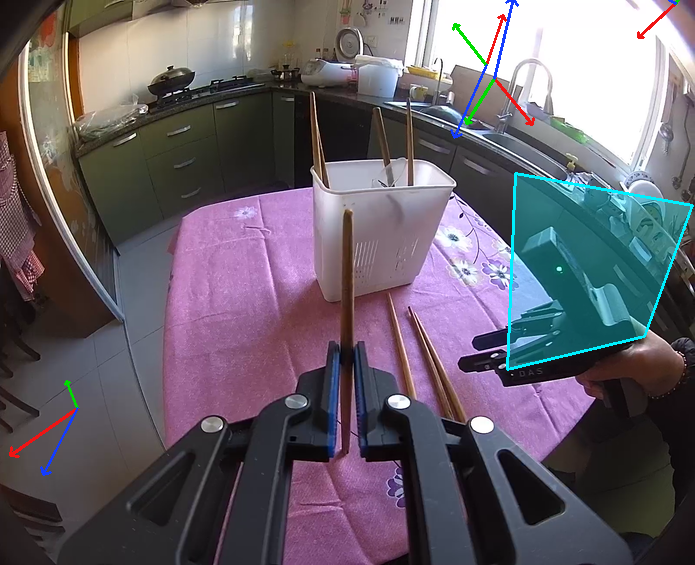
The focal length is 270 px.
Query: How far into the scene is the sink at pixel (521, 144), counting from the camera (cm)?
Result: ~86.2cm
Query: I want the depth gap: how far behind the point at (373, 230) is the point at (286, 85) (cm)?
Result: ~104.8cm
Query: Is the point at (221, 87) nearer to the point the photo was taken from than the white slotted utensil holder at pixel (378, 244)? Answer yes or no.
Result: no
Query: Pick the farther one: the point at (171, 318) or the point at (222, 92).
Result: the point at (222, 92)
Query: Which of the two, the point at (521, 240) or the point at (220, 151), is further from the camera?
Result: the point at (220, 151)
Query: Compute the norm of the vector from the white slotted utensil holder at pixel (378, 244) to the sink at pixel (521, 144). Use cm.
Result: ~110.4cm
